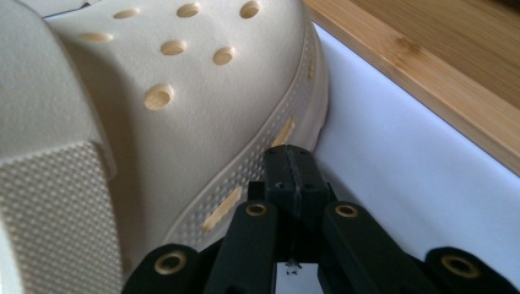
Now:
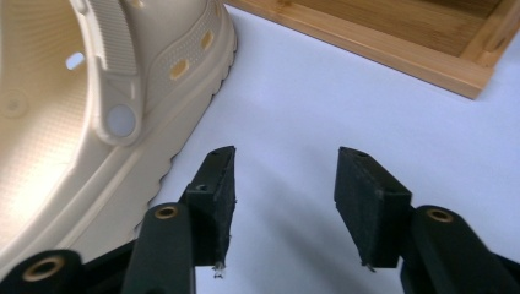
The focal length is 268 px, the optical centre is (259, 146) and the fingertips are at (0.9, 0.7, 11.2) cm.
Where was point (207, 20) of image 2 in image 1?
[294, 97]
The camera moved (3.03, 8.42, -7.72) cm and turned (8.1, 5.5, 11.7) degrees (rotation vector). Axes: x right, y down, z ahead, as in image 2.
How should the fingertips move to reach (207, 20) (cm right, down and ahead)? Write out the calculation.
Same point in image 1: (294, 97)
Lens distortion: small
Without the rotation = (294, 97) rotated by (-8.1, -5.5, -11.7) degrees = (261, 132)
Disparity in y = 132 − 20 = 112 px
Pixels from centre = 132 − 146 = -14 px
Depth = (focal length × move down − pixels from centre × move ahead) ÷ disparity = (268 × 8.42 − (-14) × (-7.72)) ÷ 112 = (2256.56 − 108.08) ÷ 112 = 2148.48 ÷ 112 = 19.2 cm
Right of the camera ≈ -3.7 cm
Down from the camera ≈ -9.2 cm
From the fingertips = (right, down, depth) − fingertips = (-3.7, -9.2, 19.2) − (0.9, 0.7, 11.2) = (-4.6, -9.9, 8.0) cm
Between the fingers? no
